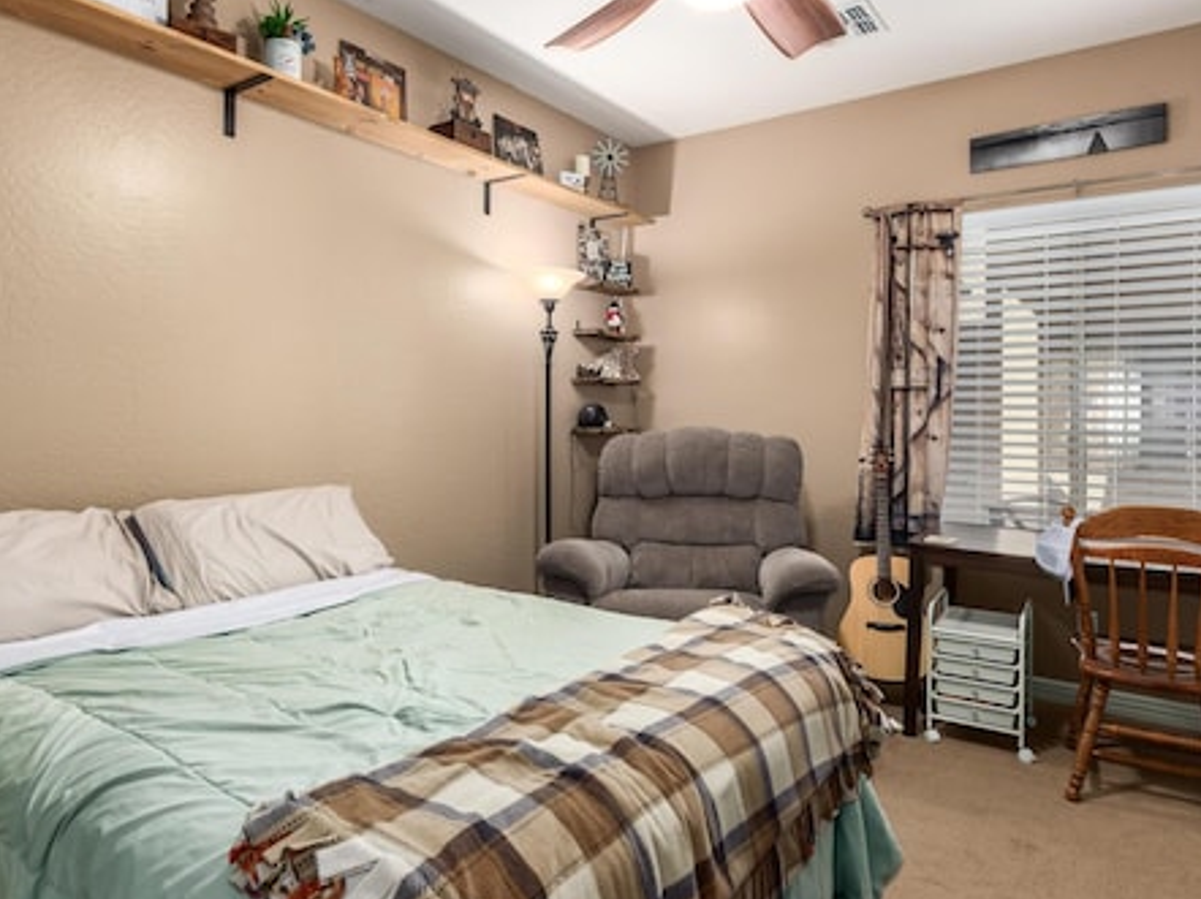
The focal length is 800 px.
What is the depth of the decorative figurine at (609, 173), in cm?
435.9
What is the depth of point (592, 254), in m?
4.332
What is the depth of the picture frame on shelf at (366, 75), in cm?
309.9
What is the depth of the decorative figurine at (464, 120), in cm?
341.0
